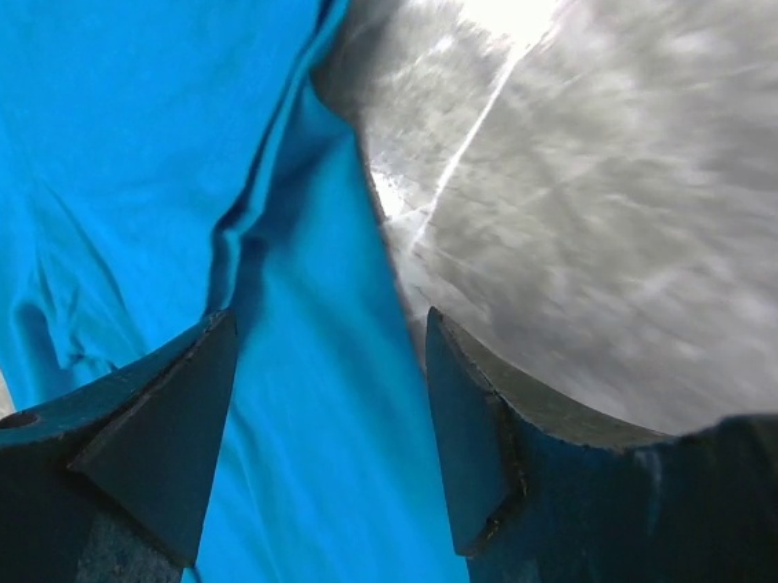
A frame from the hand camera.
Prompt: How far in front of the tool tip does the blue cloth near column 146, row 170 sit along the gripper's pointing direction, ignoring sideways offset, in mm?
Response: around 70 mm

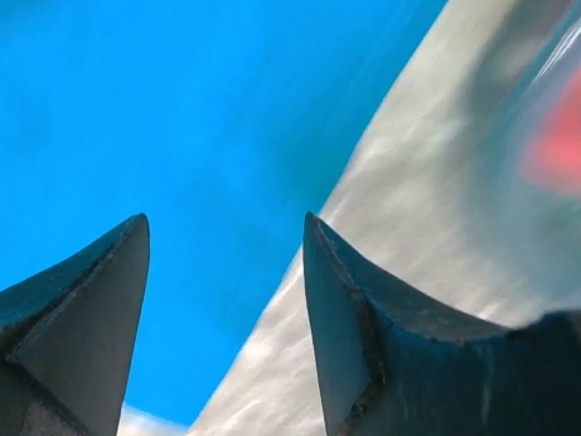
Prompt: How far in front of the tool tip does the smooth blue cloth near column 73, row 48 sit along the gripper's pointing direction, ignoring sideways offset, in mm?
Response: around 104 mm

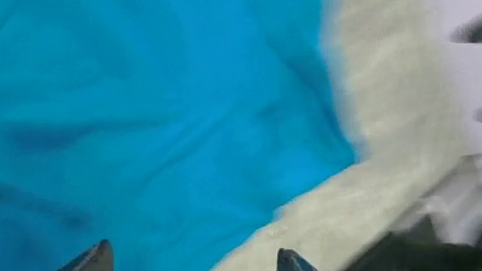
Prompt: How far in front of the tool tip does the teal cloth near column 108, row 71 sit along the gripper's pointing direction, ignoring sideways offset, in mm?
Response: around 203 mm

